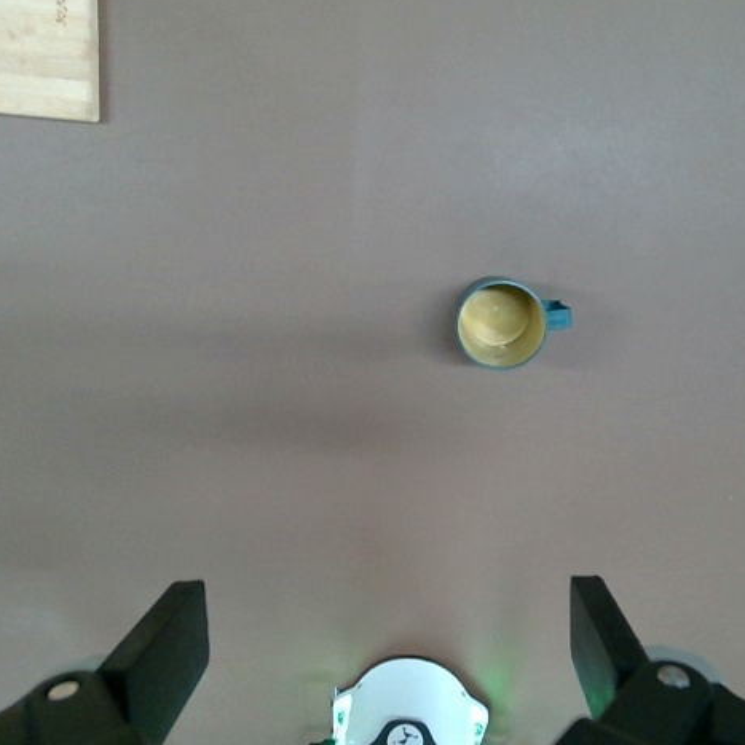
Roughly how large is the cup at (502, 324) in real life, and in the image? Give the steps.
Actual size ≈ 9.8 cm
Edge pixels: (459, 303), (542, 344)
Size in pixels = √((542 − 459)² + (344 − 303)²) = 93 px
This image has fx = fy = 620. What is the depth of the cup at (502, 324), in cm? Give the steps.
Depth = focal length × actual size / size in pixels = 620 × 9.8 / 93 = 65.3 cm
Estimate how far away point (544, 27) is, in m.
0.584
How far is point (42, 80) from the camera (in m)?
0.607
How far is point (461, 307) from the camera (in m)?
0.610
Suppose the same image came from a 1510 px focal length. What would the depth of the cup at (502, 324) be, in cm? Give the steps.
Depth = focal length × actual size / size in pixels = 1510 × 9.8 / 93 = 159.1 cm
